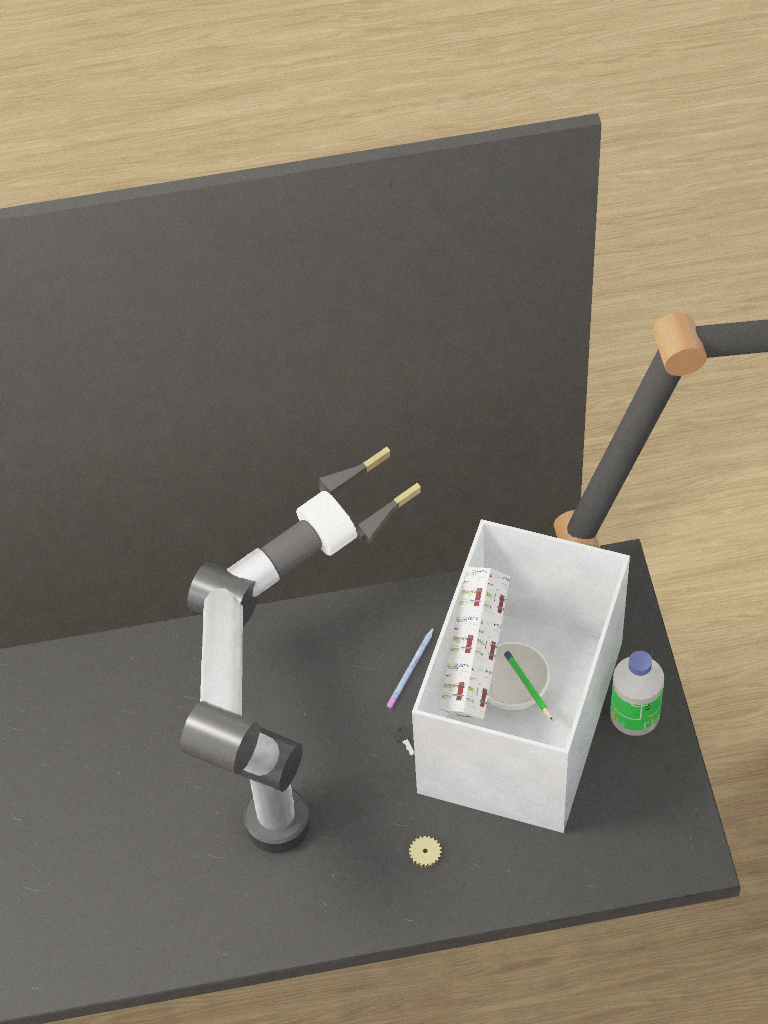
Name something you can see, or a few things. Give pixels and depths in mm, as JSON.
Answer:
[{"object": "key", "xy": [403, 738], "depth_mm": 3036}, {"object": "box", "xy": [474, 642], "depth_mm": 2885}]

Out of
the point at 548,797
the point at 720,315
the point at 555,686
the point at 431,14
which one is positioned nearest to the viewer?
the point at 548,797

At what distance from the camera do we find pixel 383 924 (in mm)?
2891

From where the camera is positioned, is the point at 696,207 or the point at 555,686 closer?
the point at 555,686

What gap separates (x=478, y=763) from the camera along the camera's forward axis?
112.89 inches

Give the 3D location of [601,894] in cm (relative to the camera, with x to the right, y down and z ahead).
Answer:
(27.8, 49.0, 290.2)

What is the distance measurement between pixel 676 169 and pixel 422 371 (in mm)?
1375

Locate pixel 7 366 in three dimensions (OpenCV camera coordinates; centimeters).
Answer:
(-53.3, -20.6, 321.1)

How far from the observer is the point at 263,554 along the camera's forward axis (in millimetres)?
2878

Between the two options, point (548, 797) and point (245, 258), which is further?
point (245, 258)

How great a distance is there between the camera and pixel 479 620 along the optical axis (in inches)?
113.75

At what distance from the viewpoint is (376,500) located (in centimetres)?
364.8

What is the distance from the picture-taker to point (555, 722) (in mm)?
3041

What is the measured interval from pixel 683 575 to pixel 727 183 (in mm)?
938

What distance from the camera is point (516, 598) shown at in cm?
309.2

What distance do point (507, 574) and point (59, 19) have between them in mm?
2324

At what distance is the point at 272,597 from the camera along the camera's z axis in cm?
383.1

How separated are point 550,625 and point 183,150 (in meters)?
1.883
